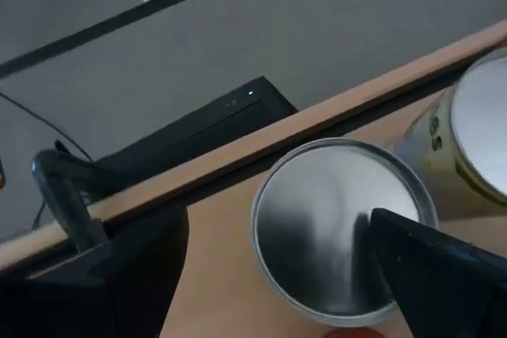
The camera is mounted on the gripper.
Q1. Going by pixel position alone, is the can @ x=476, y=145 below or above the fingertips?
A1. Above.

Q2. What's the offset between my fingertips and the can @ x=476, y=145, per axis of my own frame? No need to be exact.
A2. 3 in to the right; 1 in up; 1 in forward.

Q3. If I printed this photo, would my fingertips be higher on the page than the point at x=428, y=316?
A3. Yes.

